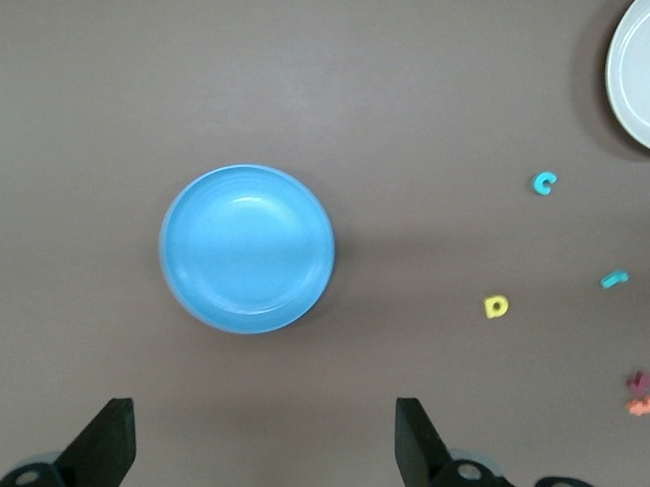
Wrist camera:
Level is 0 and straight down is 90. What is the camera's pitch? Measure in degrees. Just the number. 79
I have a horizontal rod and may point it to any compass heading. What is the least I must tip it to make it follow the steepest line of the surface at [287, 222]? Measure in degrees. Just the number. 4
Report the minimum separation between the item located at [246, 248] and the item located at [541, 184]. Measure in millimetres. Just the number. 234
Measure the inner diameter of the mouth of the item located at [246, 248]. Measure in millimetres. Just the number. 187
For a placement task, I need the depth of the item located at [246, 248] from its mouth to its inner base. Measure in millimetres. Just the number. 20
